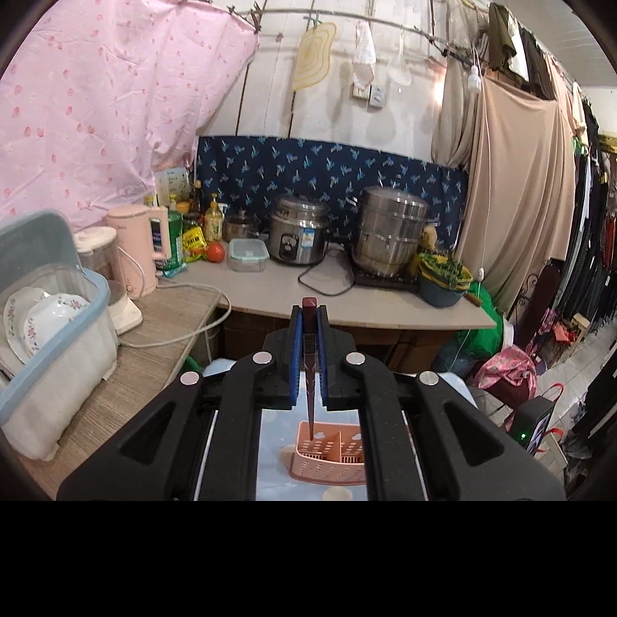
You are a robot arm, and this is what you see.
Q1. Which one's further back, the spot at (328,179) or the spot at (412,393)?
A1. the spot at (328,179)

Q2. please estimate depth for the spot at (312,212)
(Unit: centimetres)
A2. 91 centimeters

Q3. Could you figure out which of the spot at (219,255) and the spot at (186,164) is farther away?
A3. the spot at (186,164)

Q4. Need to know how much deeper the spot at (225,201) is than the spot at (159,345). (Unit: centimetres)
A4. 77 centimeters

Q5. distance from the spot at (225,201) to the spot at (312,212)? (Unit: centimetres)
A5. 55 centimeters

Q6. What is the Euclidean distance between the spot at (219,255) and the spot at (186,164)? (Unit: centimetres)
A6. 55 centimeters

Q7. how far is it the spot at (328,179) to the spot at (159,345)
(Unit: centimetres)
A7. 99 centimeters

